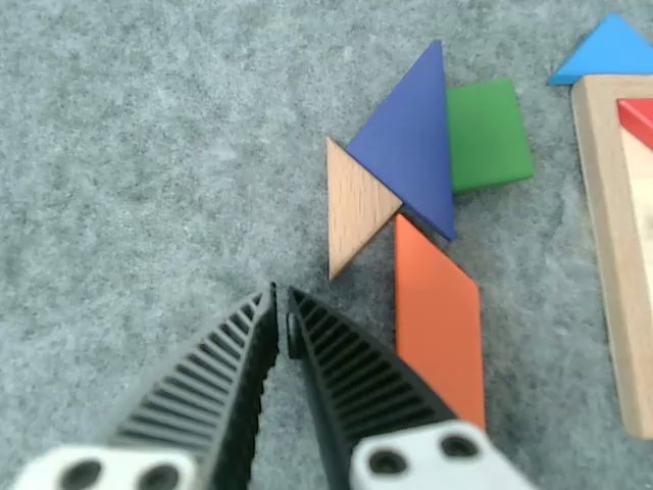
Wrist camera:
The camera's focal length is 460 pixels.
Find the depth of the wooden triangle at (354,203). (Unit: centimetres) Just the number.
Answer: 13.5
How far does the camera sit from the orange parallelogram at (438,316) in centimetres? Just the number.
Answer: 12.8
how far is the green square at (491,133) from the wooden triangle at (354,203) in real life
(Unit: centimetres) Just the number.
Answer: 4.8
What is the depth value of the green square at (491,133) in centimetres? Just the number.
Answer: 14.3
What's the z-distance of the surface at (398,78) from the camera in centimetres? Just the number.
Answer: 15.7
